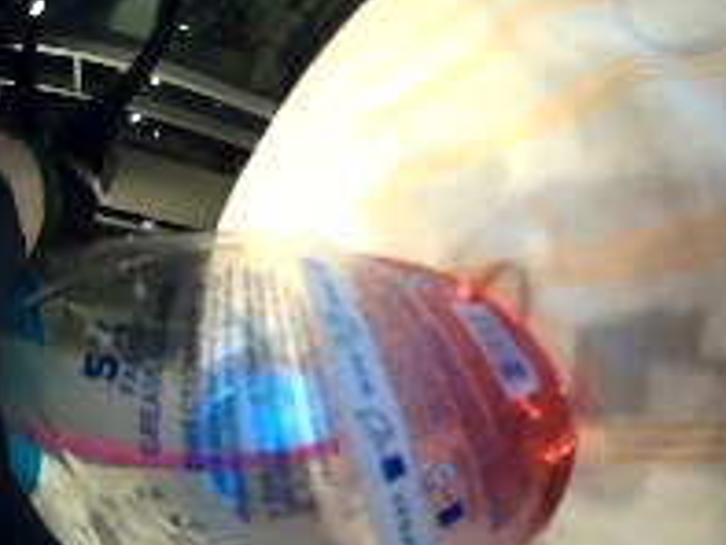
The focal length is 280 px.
the spot at x=377, y=112 distance to camera:
18.6 centimeters
the spot at x=377, y=200 distance to camera:
17.2 centimeters
the spot at x=569, y=200 distance to camera:
8.6 centimeters
the spot at x=554, y=93 distance to camera:
8.8 centimeters
the spot at x=562, y=322 distance to camera:
8.5 centimeters
the spot at x=462, y=23 distance to camera:
12.7 centimeters
